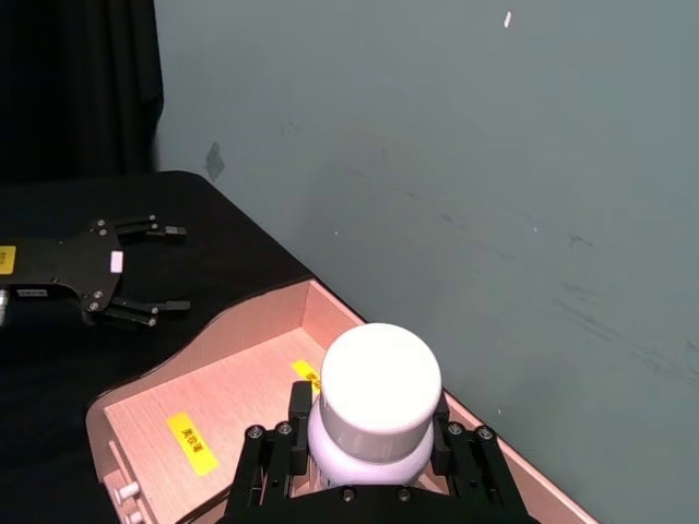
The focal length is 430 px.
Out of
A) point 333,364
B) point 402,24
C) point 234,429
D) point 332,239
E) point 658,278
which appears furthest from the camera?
point 332,239

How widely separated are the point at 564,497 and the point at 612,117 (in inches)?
10.43

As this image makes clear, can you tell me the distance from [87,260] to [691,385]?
474 mm

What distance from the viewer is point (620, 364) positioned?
35.5cm

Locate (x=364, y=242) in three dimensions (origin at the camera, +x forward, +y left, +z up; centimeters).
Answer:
(54.9, -2.2, 2.5)

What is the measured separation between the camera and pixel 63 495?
316 mm

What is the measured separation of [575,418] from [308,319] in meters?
0.264

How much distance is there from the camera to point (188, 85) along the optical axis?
2.618ft

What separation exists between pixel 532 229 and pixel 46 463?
44.5cm

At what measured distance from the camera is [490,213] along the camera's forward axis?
0.410 meters

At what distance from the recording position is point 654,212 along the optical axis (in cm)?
31.3

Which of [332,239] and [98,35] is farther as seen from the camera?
[98,35]

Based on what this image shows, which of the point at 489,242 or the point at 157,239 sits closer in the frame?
the point at 157,239

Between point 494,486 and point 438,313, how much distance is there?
0.372m

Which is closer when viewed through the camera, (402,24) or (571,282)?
(571,282)

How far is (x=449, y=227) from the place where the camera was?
449 millimetres

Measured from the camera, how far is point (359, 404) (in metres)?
0.114

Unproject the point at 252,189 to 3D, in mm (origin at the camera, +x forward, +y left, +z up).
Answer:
(718, 157, 122)

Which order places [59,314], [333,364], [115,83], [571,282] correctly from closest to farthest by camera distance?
[333,364] < [571,282] < [59,314] < [115,83]

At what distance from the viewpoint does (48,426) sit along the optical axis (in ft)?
1.172

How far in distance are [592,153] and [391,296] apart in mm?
275

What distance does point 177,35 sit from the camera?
0.782m

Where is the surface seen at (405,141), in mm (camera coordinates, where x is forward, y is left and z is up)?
(463, -63, 130)
